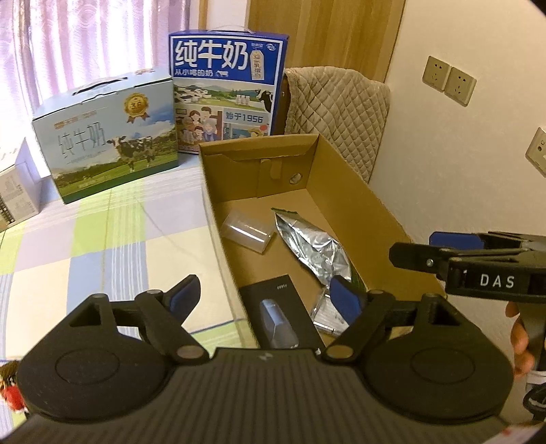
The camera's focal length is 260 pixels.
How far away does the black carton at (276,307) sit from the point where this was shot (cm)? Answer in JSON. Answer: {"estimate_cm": 28.8}
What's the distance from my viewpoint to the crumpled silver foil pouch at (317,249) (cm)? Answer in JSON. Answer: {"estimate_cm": 35.9}
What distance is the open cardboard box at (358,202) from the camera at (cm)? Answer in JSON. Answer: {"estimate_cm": 35.8}
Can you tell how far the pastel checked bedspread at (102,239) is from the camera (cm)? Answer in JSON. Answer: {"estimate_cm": 37.2}
